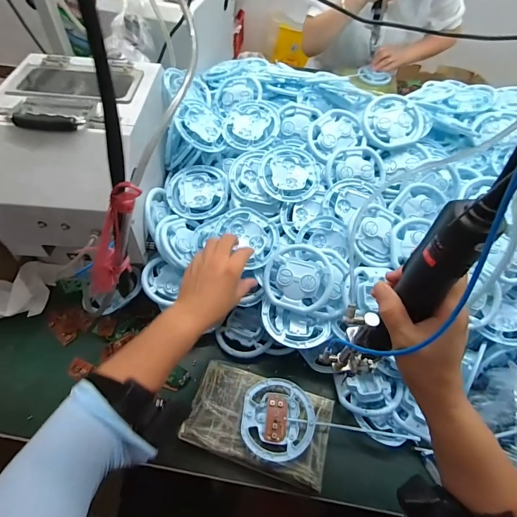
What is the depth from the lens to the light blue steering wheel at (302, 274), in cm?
51.7
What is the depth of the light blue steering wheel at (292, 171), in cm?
58.6
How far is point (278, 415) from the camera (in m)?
0.481
